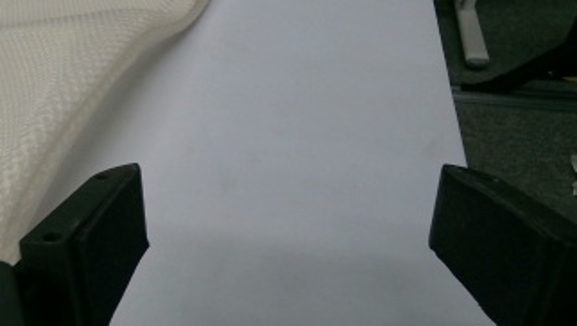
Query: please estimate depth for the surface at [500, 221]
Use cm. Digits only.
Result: 8.1
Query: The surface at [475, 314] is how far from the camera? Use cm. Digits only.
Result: 12.9
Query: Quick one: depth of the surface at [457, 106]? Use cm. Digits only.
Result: 111.4
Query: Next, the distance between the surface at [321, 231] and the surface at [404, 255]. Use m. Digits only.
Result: 0.031
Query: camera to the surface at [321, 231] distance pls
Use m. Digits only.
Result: 0.151
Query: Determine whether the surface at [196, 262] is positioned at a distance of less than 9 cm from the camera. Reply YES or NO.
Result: NO
